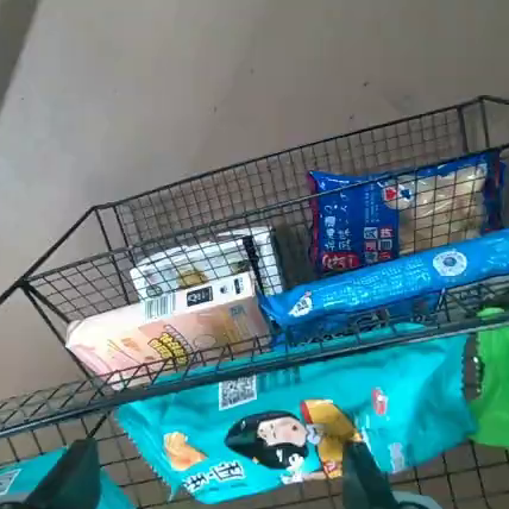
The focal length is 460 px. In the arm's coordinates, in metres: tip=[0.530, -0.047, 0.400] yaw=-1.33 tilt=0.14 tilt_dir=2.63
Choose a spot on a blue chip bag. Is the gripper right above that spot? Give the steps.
Blue chip bag: pixel (266, 431)
Spot straight below the gripper: (226, 439)
Offset right in the picture: about 0.014 m
Offset up in the picture: about 0.005 m
Picture right, in the arm's axes = (cos(yaw), sin(yaw)) = (cos(-1.33), sin(-1.33)) = (0.238, -0.971)
Picture up, in the arm's axes = (-sin(yaw), cos(yaw)) = (0.971, 0.238)
Move = offset right * picture right + offset up * picture up = 0.014 * (0.238, -0.971) + 0.005 * (0.971, 0.238) = (0.008, -0.012) m
Goal = tip + move = (0.530, -0.047) + (0.008, -0.012) = (0.538, -0.059) m
Length of the move = sqrt(0.008^2 + (-0.012)^2) = 0.014 m
Lined up (within 0.02 m)? 0.014 < 0.02, so yes
